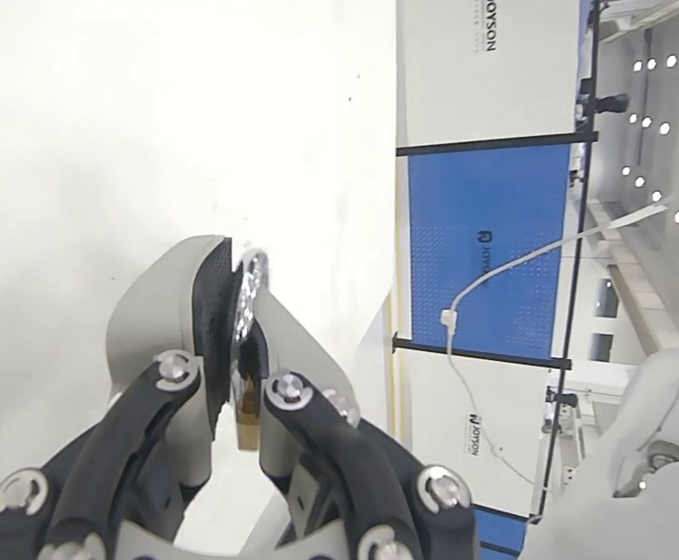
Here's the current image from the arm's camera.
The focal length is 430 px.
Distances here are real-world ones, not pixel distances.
The Euclidean distance from the spot at pixel (560, 327) to the spot at pixel (21, 481) measures 3.55 m.
Going straight from the spot at pixel (439, 96) to the spot at pixel (572, 264) covers 1.40 m.
The distance from the camera to the spot at pixel (260, 193) comes out to 0.24 m.
In the comparison between the spot at pixel (560, 327) and the spot at pixel (494, 468), the closer to the camera is the spot at pixel (560, 327).
The extra depth of the spot at pixel (439, 354) over the spot at pixel (21, 481) is 3.67 m.
In camera coordinates, the spot at pixel (439, 96) has a depth of 2.97 m.
The range from the camera to the spot at pixel (572, 264) is 3.13 m.
